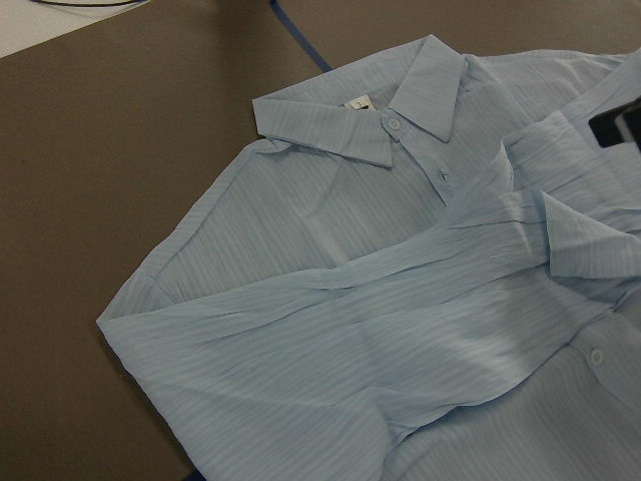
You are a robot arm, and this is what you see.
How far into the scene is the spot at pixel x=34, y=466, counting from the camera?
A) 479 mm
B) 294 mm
B)
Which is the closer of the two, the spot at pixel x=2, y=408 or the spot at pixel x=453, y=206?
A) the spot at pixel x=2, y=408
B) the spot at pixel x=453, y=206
A)
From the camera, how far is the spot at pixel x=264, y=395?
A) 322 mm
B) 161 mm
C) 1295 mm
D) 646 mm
A)
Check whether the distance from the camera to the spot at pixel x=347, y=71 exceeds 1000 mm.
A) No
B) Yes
A)
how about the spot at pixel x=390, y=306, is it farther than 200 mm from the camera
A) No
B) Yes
B)
